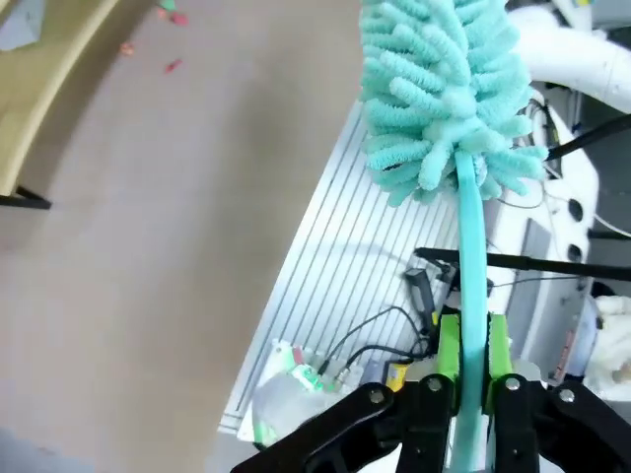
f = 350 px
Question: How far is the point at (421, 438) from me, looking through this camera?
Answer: Its depth is about 8.4 cm.

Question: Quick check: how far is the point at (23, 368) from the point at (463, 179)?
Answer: 54.9 cm

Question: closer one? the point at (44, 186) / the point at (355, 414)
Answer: The point at (355, 414).

